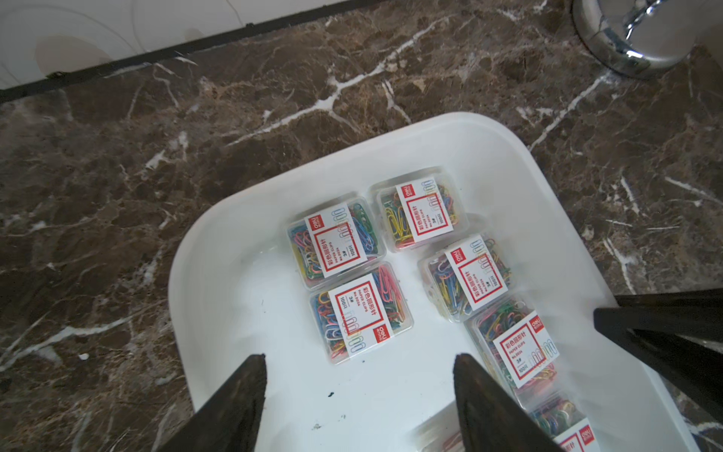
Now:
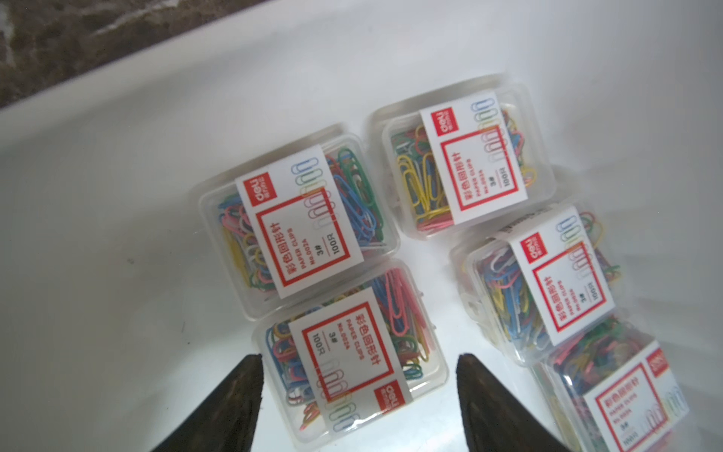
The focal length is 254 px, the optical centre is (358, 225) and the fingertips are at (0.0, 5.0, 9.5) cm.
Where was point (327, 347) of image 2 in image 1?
[348, 304]
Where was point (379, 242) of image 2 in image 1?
[376, 254]
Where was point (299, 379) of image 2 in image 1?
[332, 324]
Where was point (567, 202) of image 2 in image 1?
[477, 233]
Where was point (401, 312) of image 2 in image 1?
[388, 290]
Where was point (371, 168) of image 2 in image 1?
[371, 213]
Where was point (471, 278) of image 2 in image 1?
[427, 275]
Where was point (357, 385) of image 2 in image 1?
[363, 326]
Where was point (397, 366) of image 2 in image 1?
[385, 316]
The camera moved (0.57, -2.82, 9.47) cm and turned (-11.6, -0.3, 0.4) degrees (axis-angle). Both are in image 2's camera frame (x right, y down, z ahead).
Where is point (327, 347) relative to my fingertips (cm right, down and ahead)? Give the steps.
Same point in image 1: (348, 304)
Lens distortion: small
With the camera's turn undone = (348, 304) rotated by (11.6, 0.3, -0.4) degrees = (350, 250)
Shift in y = 250 - 347 = -97 px
Pixels from centre = 250 - 225 = 25 px
Depth = (focal length × move down - pixels from centre × move ahead) / shift = (254 × (-2.82) - 25 × 9.47) / (-97) = (-716.28 - 236.75) / (-97) = -953.03 / (-97) = 9.8 cm
Right of the camera ≈ -1.2 cm
Down from the camera ≈ 4.4 cm
From the fingertips = (right, down, depth) - fingertips = (-1.2, 4.4, 9.8) - (0.0, 5.0, 9.5) = (-1.2, -0.6, 0.3) cm
If I closed now, would that point be between the fingertips? maybe
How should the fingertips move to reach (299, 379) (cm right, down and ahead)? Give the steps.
Same point in image 1: (332, 324)
Lens distortion: small
With the camera's turn undone = (332, 324) rotated by (11.6, 0.3, -0.4) degrees = (335, 269)
Shift in y = 269 - 379 = -110 px
Pixels from centre = 269 - 225 = 44 px
Depth = (focal length × move down - pixels from centre × move ahead) / shift = (254 × (-2.82) - 44 × 9.47) / (-110) = (-716.28 - 416.68) / (-110) = -1132.96 / (-110) = 10.3 cm
Right of the camera ≈ -2.4 cm
Down from the camera ≈ 5.9 cm
From the fingertips = (right, down, depth) - fingertips = (-2.4, 5.9, 10.3) - (0.0, 5.0, 9.5) = (-2.4, 0.9, 0.8) cm
If I closed now, would that point be between the fingertips? maybe
